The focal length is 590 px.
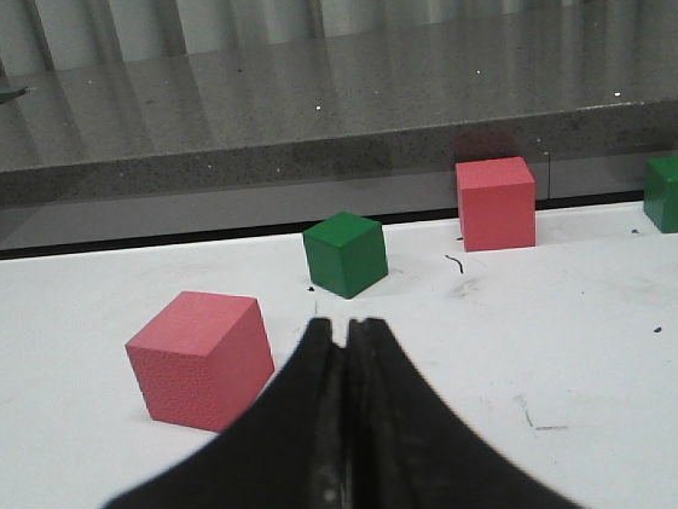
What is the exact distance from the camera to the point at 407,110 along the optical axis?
59.5cm

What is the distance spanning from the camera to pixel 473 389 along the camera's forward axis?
369 millimetres

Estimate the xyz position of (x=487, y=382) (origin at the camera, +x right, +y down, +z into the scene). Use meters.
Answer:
(0.093, 0.080, 0.373)

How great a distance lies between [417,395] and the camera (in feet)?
0.278

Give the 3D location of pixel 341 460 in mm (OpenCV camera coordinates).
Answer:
(0, 25, 75)

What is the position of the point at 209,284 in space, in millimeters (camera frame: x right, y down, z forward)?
(-116, 27, 539)

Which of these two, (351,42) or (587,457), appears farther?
(351,42)

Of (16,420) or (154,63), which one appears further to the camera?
(154,63)

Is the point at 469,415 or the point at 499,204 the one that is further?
the point at 499,204

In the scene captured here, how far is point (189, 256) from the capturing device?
1.947 feet

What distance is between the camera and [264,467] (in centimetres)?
6.5

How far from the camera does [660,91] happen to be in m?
0.527

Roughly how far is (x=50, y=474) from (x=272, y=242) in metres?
0.286

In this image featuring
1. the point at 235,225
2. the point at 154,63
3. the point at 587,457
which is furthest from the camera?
the point at 154,63

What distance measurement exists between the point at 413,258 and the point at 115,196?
1.031ft

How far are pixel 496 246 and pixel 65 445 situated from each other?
355 millimetres

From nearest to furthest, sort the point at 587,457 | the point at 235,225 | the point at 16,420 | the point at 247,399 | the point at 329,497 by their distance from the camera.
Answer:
the point at 329,497 → the point at 587,457 → the point at 247,399 → the point at 16,420 → the point at 235,225

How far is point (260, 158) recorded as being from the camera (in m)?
0.573

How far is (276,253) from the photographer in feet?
1.869

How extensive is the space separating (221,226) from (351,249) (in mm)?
204

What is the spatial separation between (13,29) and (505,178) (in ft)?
3.765

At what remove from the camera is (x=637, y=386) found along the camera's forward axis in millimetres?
351

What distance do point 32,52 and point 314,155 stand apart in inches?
38.24
